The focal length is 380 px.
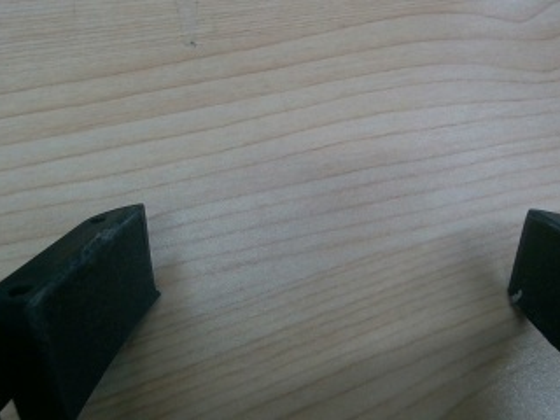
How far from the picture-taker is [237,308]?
0.095m

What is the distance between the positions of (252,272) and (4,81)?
0.341 ft

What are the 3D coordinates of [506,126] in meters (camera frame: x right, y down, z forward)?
(0.072, -0.026, 0.117)

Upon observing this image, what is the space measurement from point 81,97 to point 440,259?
0.391ft

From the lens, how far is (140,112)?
0.121m

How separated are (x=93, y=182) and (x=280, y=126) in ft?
0.187

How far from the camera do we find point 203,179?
111 millimetres

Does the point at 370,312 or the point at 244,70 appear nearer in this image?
the point at 370,312

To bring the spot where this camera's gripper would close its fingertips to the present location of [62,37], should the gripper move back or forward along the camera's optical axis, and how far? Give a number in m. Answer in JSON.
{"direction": "forward", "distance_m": 0.021}

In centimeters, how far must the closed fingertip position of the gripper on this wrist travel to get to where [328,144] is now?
2.8

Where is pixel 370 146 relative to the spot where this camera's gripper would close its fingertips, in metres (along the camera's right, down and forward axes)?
(0.013, -0.027, 0.002)

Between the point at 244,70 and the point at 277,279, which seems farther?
the point at 244,70

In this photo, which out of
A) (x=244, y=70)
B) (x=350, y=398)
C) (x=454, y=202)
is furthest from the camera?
(x=244, y=70)

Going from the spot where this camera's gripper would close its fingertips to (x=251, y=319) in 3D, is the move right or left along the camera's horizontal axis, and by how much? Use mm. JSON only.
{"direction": "left", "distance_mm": 21}

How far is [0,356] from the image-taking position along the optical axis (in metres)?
0.058

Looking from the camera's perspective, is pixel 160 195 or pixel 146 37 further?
pixel 146 37

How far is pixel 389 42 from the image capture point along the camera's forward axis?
0.435 ft

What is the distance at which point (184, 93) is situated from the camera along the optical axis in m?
0.124

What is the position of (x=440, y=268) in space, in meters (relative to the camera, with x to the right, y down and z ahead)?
(0.042, 0.015, 0.099)

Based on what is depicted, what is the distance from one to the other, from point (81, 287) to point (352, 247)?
0.065m

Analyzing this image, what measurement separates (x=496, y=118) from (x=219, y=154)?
88 millimetres

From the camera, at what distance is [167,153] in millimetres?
115

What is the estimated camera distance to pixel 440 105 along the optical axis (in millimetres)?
121

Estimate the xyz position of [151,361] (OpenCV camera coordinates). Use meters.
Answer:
(-0.030, 0.036, 0.091)

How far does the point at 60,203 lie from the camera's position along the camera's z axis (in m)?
0.108

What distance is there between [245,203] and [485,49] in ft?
0.334

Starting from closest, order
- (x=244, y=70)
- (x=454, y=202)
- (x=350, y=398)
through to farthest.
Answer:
(x=350, y=398) → (x=454, y=202) → (x=244, y=70)
